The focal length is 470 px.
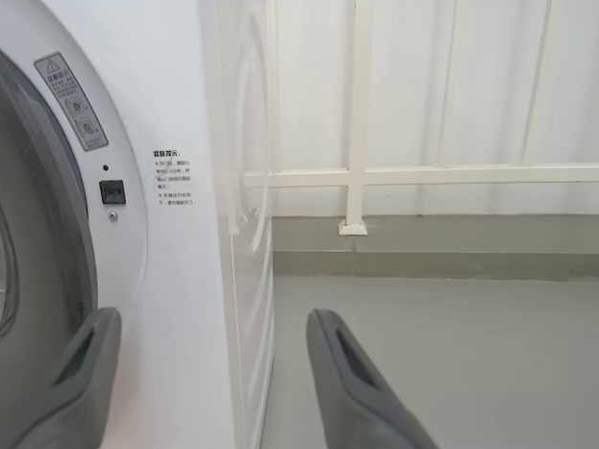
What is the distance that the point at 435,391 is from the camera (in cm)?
90.8

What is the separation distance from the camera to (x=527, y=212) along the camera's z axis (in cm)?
155.7

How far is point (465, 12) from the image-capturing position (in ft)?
4.400

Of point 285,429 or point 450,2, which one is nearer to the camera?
point 285,429

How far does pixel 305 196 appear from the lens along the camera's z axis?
4.953ft

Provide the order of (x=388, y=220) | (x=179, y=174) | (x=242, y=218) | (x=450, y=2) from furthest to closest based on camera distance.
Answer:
1. (x=388, y=220)
2. (x=450, y=2)
3. (x=242, y=218)
4. (x=179, y=174)

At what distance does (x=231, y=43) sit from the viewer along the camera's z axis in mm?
461

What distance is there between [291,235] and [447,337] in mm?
535

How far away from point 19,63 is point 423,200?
1.310 metres

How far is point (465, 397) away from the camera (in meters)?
0.896

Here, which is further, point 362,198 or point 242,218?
point 362,198

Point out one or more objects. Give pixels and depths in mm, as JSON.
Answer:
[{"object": "white railing", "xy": [449, 174], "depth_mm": 1398}]

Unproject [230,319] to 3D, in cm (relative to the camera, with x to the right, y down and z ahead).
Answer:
(-6.9, 9.5, 46.2)

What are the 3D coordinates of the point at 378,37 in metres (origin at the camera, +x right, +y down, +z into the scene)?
(0.193, -0.483, 1.364)

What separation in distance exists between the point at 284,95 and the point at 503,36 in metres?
0.555

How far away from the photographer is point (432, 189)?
1.541m

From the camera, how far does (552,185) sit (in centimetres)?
152.6

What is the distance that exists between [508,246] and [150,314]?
112.1 centimetres
